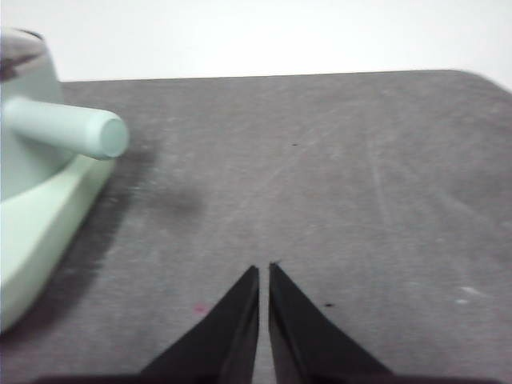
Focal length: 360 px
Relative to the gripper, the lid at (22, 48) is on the left.
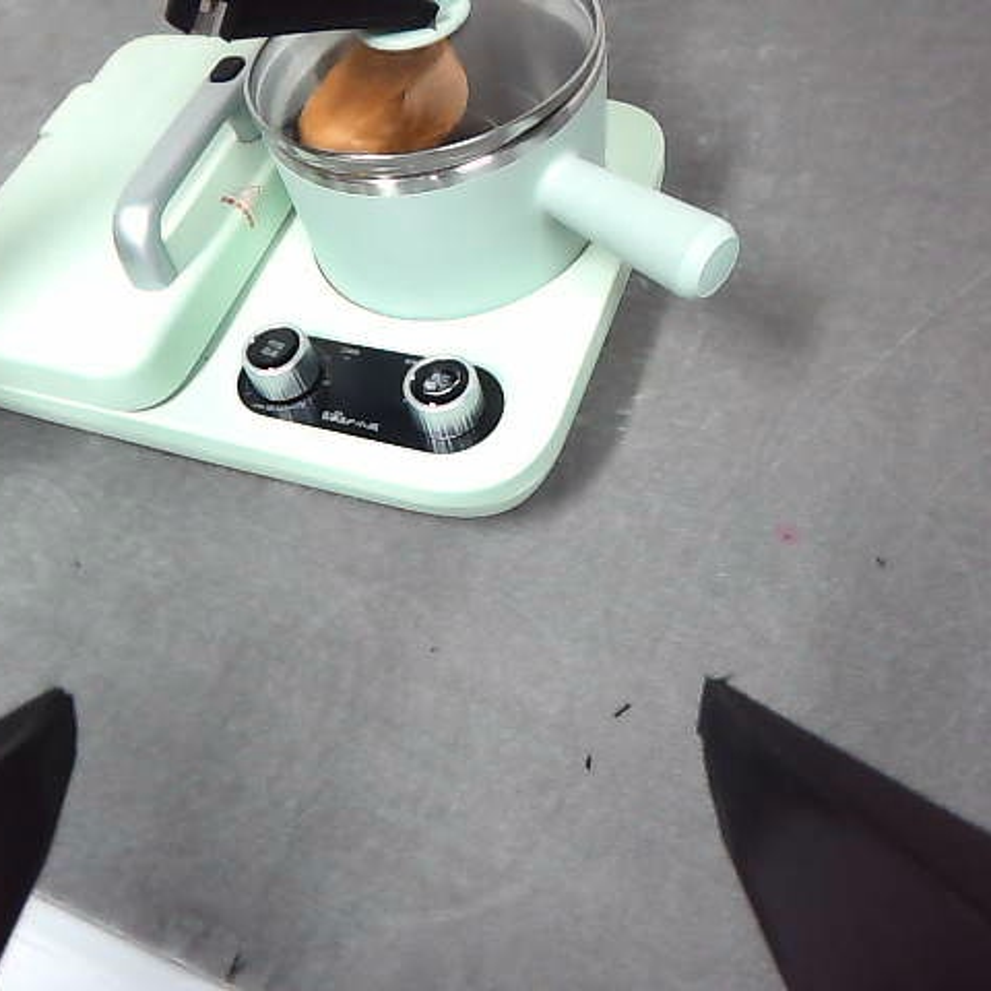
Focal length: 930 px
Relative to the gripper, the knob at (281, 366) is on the left.
